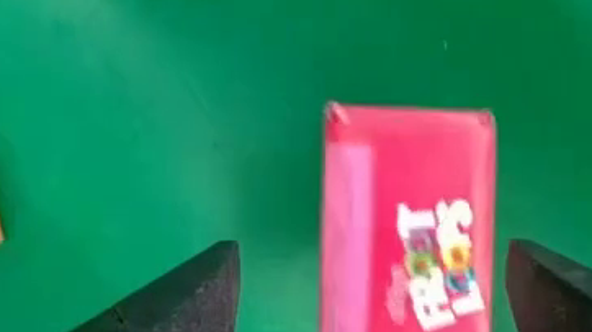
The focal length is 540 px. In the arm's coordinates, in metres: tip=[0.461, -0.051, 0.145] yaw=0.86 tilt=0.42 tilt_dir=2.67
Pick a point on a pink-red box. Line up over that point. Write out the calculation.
Pink-red box: at (406, 255)
Where the gripper would land: (389, 262)
Error right in the picture ~ 0.004 m
Error up in the picture ~ 0.002 m
Picture right, in the arm's axes = (cos(yaw), sin(yaw)) = (cos(0.86), sin(0.86)) = (0.652, 0.758)
Picture up, in the arm's axes = (-sin(yaw), cos(yaw)) = (-0.758, 0.652)
Move = error right * picture right + error up * picture up = 0.004 * (0.652, 0.758) + 0.002 * (-0.758, 0.652) = (0.001, 0.004) m
Goal = tip + move = (0.461, -0.051) + (0.001, 0.004) = (0.462, -0.047) m
Length of the move = sqrt(0.001**2 + 0.004**2) = 0.004 m
Lined up before the move (within 0.02 m)? 0.004 < 0.02, so yes
